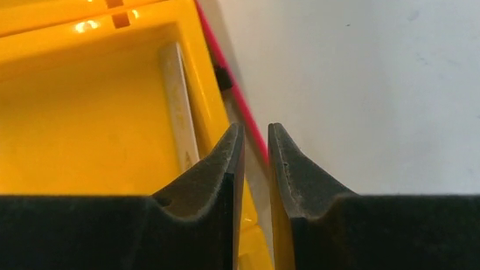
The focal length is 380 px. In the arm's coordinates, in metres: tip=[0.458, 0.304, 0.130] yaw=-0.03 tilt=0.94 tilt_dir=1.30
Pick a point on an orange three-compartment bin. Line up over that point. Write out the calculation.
Orange three-compartment bin: pixel (35, 11)
Where the gripper would land: (204, 115)
Error right in the image ≈ -0.086 m
Error up in the image ≈ 0.049 m
Image right, in the arm's axes = (cos(yaw), sin(yaw)) = (cos(-0.03), sin(-0.03)) = (1.000, -0.030)
Image up, in the arm's axes = (-sin(yaw), cos(yaw)) = (0.030, 1.000)
Move = error right * image right + error up * image up = -0.086 * (1.000, -0.030) + 0.049 * (0.030, 1.000) = (-0.085, 0.052) m
New position = tip + move = (0.458, 0.304) + (-0.085, 0.052) = (0.373, 0.356) m
Length of the move = sqrt((-0.085)^2 + 0.052^2) = 0.100 m
Lined up before the move (within 0.02 m)? 0.100 >= 0.02, so no
